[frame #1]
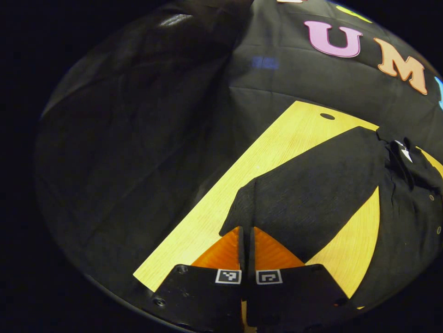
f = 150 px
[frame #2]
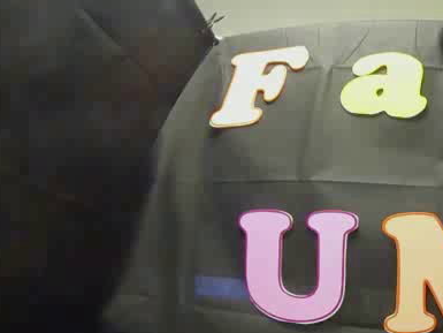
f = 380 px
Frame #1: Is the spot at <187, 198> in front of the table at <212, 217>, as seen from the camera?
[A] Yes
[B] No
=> B
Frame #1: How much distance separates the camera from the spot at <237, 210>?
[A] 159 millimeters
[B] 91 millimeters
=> A
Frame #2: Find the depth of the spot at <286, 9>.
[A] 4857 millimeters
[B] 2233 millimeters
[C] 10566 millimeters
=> B
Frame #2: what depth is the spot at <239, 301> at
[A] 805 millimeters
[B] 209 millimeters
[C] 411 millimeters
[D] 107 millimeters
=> A
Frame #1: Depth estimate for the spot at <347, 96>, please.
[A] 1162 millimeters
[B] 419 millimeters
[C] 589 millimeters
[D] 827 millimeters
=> B
